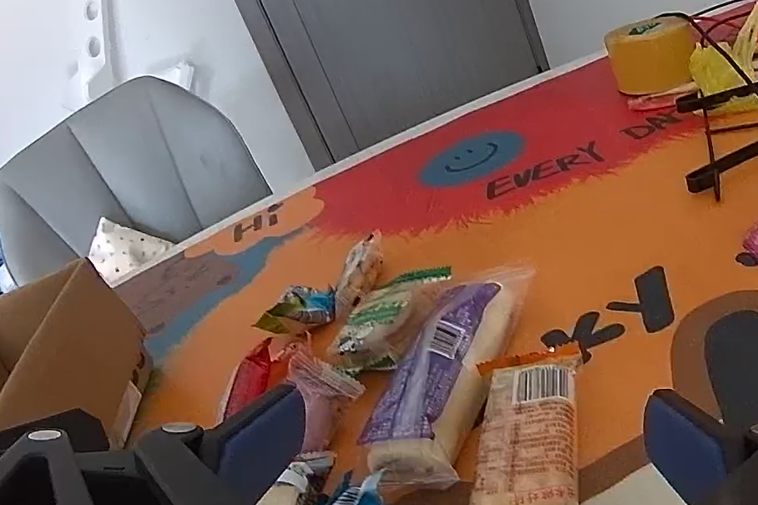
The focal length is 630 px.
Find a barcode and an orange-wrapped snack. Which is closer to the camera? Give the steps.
Barcode: at (547, 381), depth ≈ 25.2 cm
Orange-wrapped snack: at (524, 495), depth ≈ 21.0 cm
Depths: 21.0 < 25.2
Closer to the camera: orange-wrapped snack
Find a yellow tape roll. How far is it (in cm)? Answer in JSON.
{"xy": [649, 54], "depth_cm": 48.9}
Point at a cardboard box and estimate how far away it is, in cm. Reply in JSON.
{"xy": [56, 344], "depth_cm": 30.8}
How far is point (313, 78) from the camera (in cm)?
189.6
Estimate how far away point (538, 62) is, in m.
2.071
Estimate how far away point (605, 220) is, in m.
0.380
